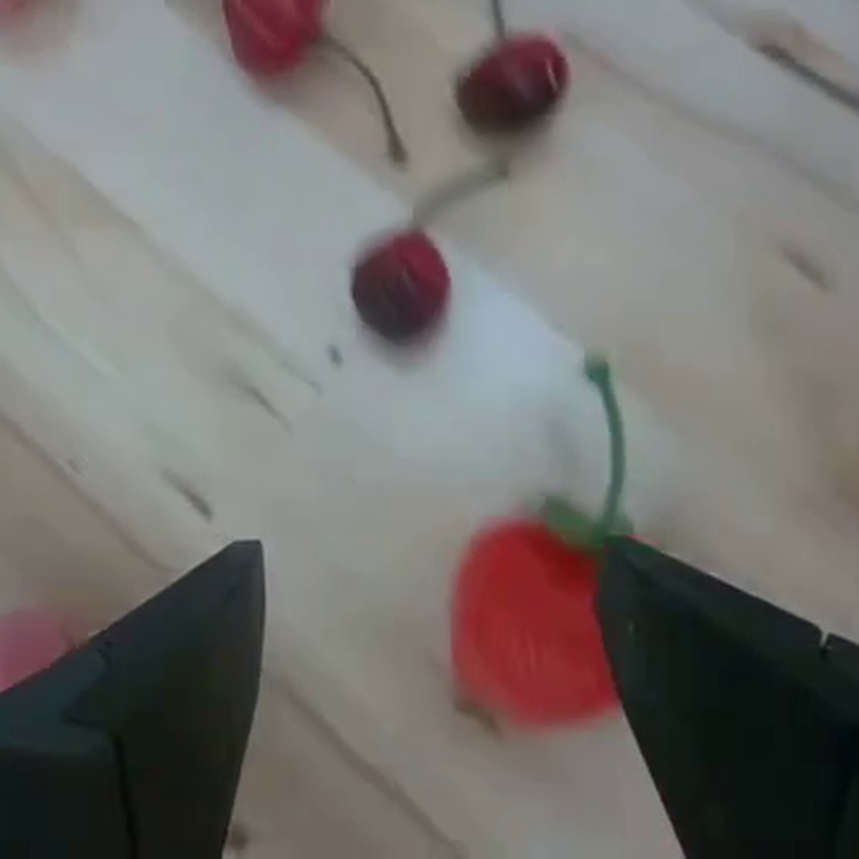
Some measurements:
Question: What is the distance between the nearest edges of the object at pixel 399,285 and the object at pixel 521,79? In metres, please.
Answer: 0.031 m

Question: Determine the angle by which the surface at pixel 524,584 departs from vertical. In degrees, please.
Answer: 78°

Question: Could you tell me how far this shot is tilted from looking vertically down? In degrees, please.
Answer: 6°

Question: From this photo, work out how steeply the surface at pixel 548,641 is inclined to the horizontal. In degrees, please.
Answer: 14°

